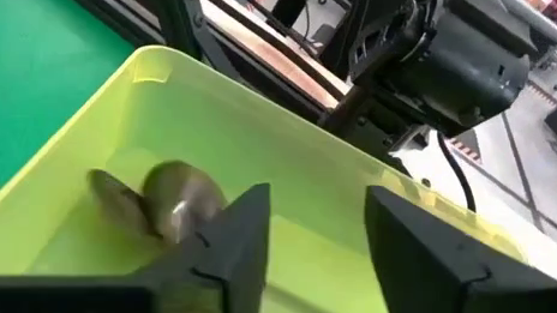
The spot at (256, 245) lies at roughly 8cm from the camera.
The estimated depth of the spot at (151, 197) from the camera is 19cm.
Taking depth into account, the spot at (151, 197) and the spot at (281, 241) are 8cm apart.
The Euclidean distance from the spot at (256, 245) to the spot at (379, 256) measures 4cm.
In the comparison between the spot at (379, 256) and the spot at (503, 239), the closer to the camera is the spot at (379, 256).
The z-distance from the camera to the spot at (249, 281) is 7cm.
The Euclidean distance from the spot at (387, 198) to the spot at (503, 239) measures 17cm.
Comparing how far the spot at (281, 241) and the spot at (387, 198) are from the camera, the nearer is the spot at (387, 198).
